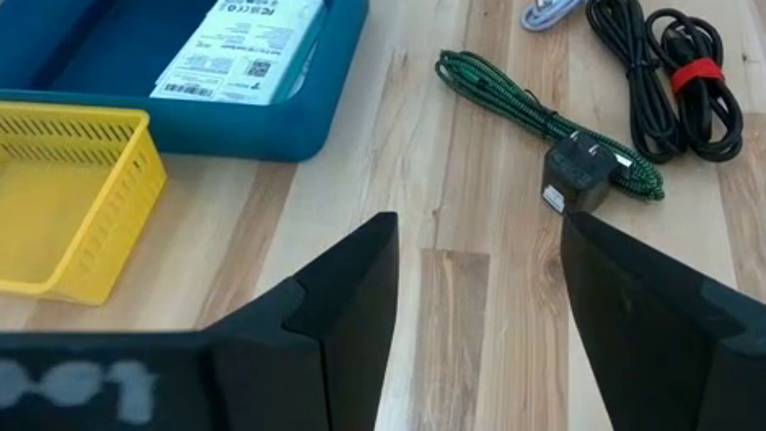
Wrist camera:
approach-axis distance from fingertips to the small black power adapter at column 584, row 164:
16.9 centimetres
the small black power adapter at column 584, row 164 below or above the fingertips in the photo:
above
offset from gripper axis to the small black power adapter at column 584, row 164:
6.9 centimetres right, 5.2 centimetres down
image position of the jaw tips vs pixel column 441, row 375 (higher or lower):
higher
